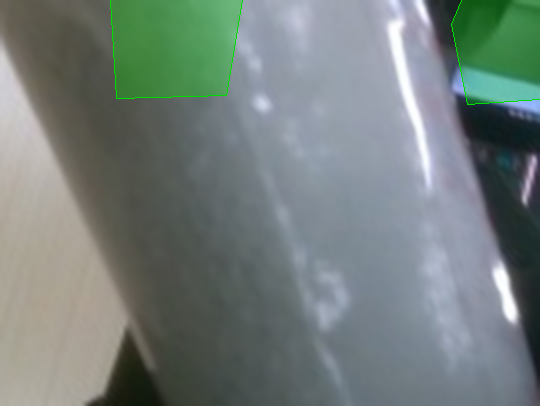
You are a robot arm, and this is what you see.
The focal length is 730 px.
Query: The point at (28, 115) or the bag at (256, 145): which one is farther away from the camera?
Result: point at (28, 115)
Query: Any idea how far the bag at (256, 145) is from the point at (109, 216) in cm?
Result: 1.4
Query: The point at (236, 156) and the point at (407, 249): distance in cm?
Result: 1.7
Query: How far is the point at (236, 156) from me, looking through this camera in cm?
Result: 5.6
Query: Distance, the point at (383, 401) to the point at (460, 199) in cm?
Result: 1.9
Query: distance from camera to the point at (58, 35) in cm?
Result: 5.6
